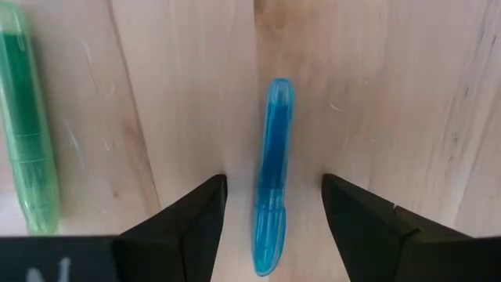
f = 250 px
> To move the view from the blue marker seen at x=268, y=240 over to the slim translucent green marker seen at x=21, y=103, should the frame pan left or right?
Left
> Which direction would be a mistaken instruction for sliding from the blue marker seen at x=268, y=240 over to the slim translucent green marker seen at x=21, y=103 in this image, left or right?
Right
> If the robot collected items in top-down order as shown in the photo, which of the slim translucent green marker seen at x=21, y=103 or the blue marker seen at x=268, y=240 would be collected later?
The blue marker
> Measuring distance in pixels from the image's bottom edge, which of the slim translucent green marker seen at x=21, y=103 or the blue marker seen at x=268, y=240 is closer?
The blue marker
